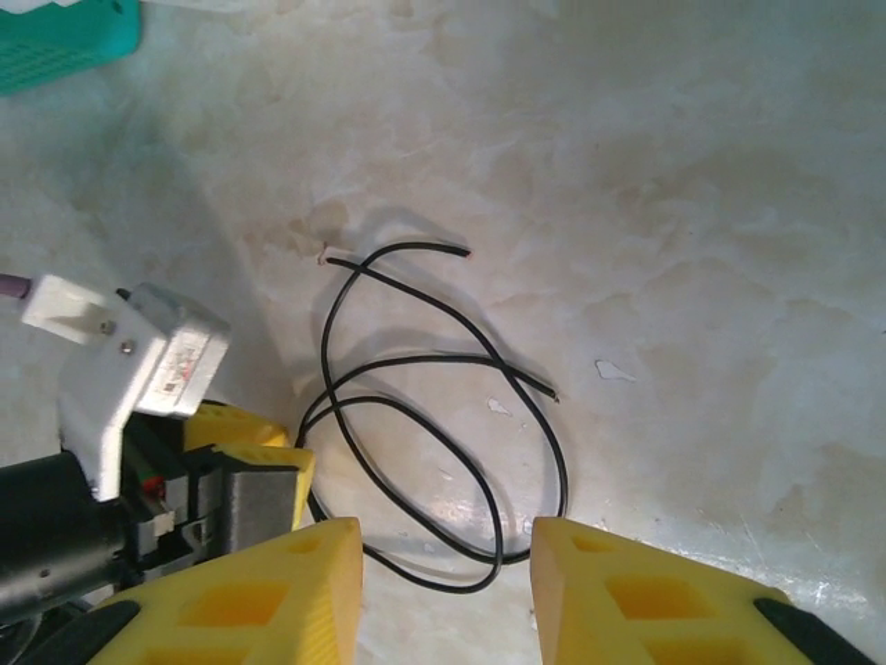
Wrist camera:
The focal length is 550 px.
> Depth reading at the teal basket at (50,42)?
[A] 120.5 cm [B] 59.9 cm [C] 29.7 cm [D] 14.8 cm
C
> I'm aiming for the teal basket at (50,42): left or right from here?
[A] right [B] left
B
